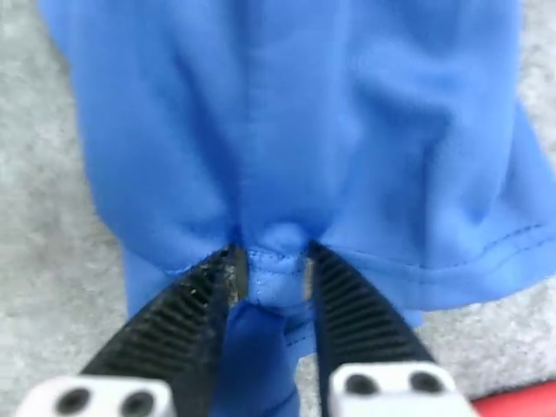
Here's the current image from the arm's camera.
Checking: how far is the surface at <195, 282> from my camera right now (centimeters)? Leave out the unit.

10.8

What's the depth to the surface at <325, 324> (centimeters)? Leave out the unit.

9.5

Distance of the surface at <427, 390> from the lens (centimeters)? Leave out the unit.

7.6

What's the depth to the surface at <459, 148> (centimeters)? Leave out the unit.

10.4

